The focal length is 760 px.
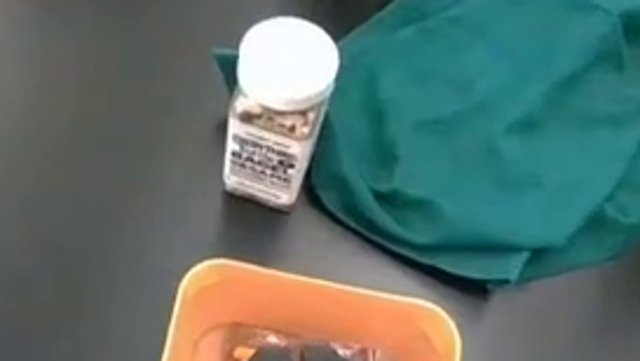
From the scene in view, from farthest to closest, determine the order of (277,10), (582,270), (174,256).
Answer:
(277,10) → (582,270) → (174,256)

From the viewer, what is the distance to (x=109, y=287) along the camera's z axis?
39.4 centimetres

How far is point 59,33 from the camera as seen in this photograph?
0.472 m

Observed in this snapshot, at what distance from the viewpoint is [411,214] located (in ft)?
1.381

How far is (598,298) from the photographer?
1.440ft

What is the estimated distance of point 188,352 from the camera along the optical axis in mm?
354

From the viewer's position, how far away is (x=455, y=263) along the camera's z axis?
0.415m

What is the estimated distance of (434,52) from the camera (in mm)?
459

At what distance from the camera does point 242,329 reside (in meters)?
0.367

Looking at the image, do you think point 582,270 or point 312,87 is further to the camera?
point 582,270

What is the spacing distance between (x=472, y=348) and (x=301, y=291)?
4.64 inches

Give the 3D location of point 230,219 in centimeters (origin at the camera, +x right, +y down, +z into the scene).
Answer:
(-5.1, 2.2, 42.6)

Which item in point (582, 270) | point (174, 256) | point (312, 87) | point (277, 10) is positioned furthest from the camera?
point (277, 10)

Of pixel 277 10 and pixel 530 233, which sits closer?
pixel 530 233

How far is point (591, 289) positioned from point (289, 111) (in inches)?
8.20

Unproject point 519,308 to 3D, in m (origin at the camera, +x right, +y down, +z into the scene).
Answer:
(0.108, 0.071, 0.428)

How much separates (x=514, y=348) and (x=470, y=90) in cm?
14.5

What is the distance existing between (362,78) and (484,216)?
0.113 m

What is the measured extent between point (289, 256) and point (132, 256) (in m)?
0.086

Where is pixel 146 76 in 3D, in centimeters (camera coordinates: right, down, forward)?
(-10.8, -6.4, 46.5)

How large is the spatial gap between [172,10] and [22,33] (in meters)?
0.096

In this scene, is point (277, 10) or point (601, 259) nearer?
point (601, 259)

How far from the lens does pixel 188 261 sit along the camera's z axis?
409mm
